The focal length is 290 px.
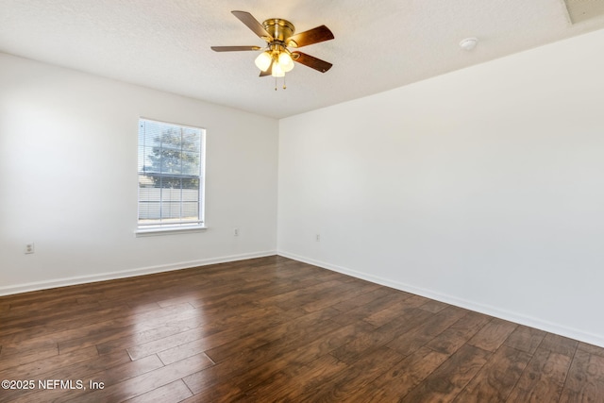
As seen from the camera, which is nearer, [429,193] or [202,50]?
[202,50]

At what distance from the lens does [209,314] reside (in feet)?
8.84

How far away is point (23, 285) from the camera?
10.2ft

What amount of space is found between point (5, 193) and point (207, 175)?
7.23 feet

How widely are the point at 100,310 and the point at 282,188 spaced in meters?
3.27

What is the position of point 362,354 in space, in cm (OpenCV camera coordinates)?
(45, 113, 211)

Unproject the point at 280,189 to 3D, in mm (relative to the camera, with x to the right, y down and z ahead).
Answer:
(-396, -229, 5332)

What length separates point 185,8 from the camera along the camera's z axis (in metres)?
2.12

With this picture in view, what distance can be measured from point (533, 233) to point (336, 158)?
2.56 m

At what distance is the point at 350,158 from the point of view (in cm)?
417

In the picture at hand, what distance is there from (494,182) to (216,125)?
12.5ft

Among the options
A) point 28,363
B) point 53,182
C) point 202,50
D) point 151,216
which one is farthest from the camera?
point 151,216

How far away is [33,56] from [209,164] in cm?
221

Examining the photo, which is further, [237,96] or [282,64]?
[237,96]

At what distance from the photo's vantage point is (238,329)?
241cm

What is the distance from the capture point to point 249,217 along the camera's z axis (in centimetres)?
499

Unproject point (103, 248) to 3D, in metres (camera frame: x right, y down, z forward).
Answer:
(-2.49, 0.59, 3.59)

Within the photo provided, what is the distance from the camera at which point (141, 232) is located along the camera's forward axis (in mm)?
3836

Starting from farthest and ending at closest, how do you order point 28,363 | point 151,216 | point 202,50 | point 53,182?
point 151,216, point 53,182, point 202,50, point 28,363

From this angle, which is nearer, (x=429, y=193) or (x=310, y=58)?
(x=310, y=58)

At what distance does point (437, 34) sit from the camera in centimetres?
239

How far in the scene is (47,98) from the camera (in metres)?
3.17

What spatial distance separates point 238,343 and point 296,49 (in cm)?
260
